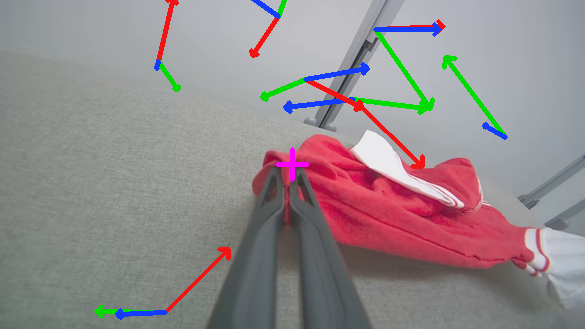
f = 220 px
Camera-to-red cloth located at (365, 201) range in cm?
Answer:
17
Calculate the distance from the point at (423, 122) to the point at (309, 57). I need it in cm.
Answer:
43
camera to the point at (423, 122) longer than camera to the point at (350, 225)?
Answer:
Yep
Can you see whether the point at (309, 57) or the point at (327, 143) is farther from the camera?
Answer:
point at (309, 57)
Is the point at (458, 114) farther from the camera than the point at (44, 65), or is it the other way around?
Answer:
point at (458, 114)
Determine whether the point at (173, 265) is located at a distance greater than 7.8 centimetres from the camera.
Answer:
Yep
